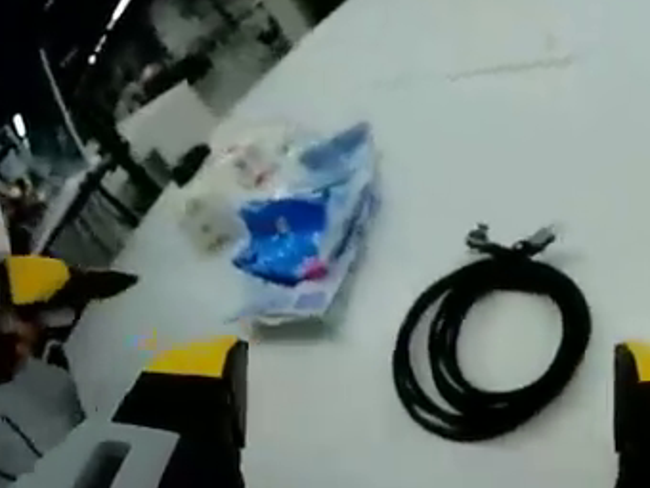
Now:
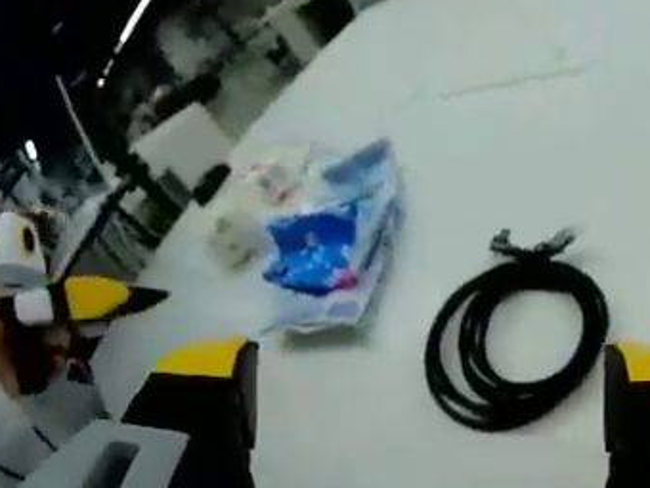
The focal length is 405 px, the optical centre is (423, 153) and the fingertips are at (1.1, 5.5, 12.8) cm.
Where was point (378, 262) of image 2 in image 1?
[350, 252]
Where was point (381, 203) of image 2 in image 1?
[355, 190]
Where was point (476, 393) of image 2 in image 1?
[446, 400]
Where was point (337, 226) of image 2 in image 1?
[309, 213]
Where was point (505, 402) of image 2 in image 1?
[477, 412]
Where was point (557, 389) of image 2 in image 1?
[534, 399]
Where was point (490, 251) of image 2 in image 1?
[466, 247]
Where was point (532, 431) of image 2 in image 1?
[505, 443]
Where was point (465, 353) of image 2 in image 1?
[435, 356]
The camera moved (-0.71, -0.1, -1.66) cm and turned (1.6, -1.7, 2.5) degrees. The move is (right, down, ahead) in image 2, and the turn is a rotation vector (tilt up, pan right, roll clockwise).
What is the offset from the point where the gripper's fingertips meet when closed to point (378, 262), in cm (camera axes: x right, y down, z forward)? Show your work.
Same point in image 1: (350, 252)
Lens distortion: small
Without the rotation = (350, 252) rotated by (-1.6, 1.7, -2.5) degrees = (366, 266)
Parallax in x = 366 - 378 = -12 px
Pixels from centre = 366 - 423 = -57 px
Depth = (focal length × move right - pixels from centre × move ahead) / parallax = (405 × (-0.71) - (-57) × (-1.66)) / (-12) = (-287.55 - 94.62) / (-12) = -382.17 / (-12) = 31.8 cm
Right of the camera ≈ -3.7 cm
Down from the camera ≈ 8.8 cm
From the fingertips = (right, down, depth) - fingertips = (-3.7, 8.8, 31.8) - (1.1, 5.5, 12.8) = (-4.8, 3.3, 19.0) cm
Between the fingers? no
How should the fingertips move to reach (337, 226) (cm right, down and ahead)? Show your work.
Same point in image 1: (309, 213)
Lens distortion: small
Without the rotation = (309, 213) rotated by (-1.6, 1.7, -2.5) degrees = (324, 229)
Parallax in x = 324 - 337 = -13 px
Pixels from centre = 324 - 423 = -99 px
Depth = (focal length × move right - pixels from centre × move ahead) / parallax = (405 × (-0.71) - (-99) × (-1.66)) / (-13) = (-287.55 - 164.34) / (-13) = -451.89 / (-13) = 34.8 cm
Right of the camera ≈ -7.6 cm
Down from the camera ≈ 6.4 cm
From the fingertips = (right, down, depth) - fingertips = (-7.6, 6.4, 34.8) - (1.1, 5.5, 12.8) = (-8.7, 0.9, 22.0) cm
Between the fingers? no
